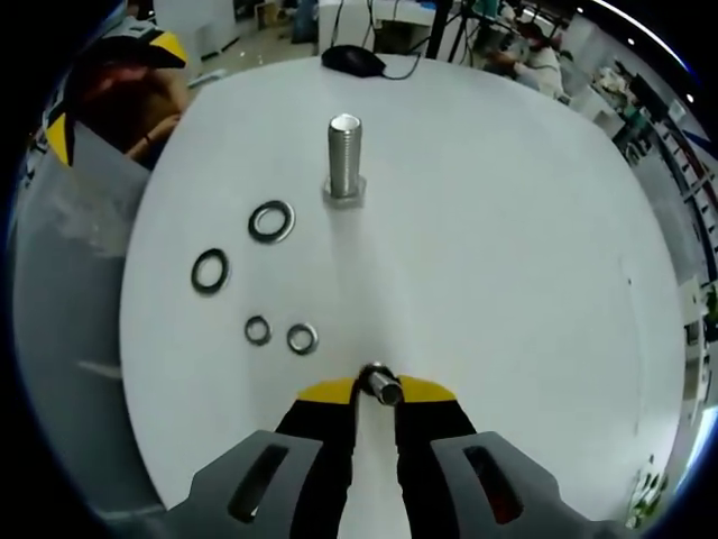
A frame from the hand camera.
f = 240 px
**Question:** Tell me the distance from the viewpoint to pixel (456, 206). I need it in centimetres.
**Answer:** 17.8 centimetres.

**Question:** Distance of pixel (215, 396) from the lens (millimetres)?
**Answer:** 117 millimetres.

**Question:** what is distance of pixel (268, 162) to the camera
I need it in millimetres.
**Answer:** 181 millimetres.

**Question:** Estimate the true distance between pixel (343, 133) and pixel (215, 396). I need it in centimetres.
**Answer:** 17.8 centimetres.

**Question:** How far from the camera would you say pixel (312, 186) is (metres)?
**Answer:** 0.174 metres.

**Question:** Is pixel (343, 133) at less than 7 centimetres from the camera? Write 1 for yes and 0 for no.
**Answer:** 0

